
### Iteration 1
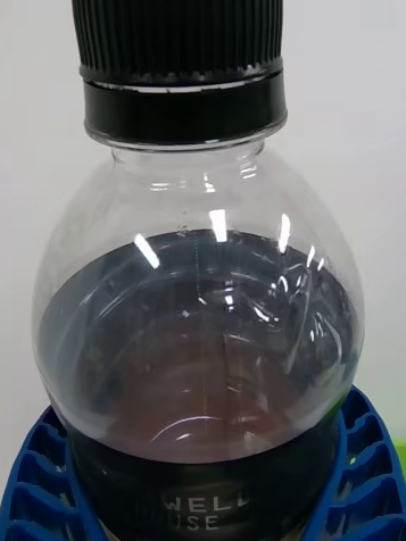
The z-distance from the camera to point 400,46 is 29 centimeters.

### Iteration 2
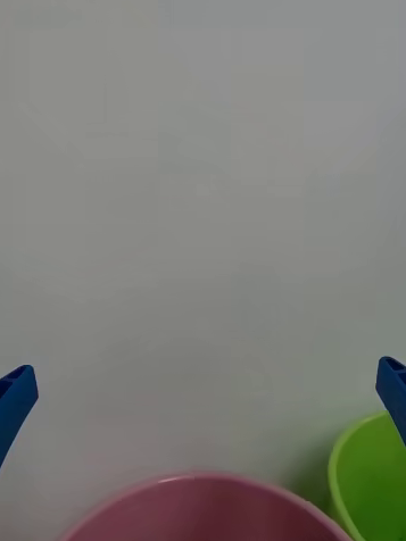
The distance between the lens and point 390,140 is 28 centimeters.

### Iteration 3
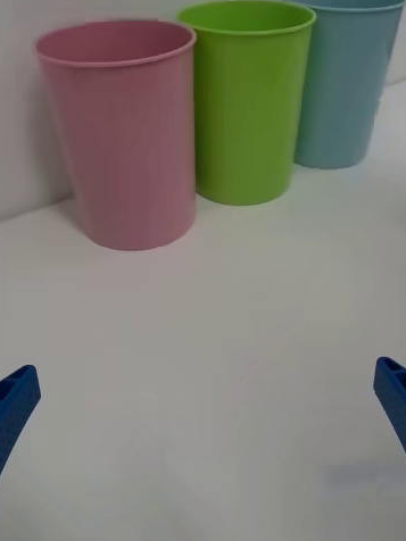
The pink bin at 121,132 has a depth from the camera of 43 centimeters.
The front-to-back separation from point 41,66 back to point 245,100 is 9 centimeters.
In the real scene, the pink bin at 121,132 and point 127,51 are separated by 15 centimeters, point to point.
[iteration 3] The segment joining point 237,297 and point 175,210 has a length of 13 centimeters.
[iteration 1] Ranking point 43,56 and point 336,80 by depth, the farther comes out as point 336,80.
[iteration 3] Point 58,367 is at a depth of 42 centimeters.
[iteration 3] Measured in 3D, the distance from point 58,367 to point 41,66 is 28 centimeters.
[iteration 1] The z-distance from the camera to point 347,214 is 30 centimeters.
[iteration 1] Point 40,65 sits 25 centimeters from the camera.
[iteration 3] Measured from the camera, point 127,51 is 52 centimeters away.
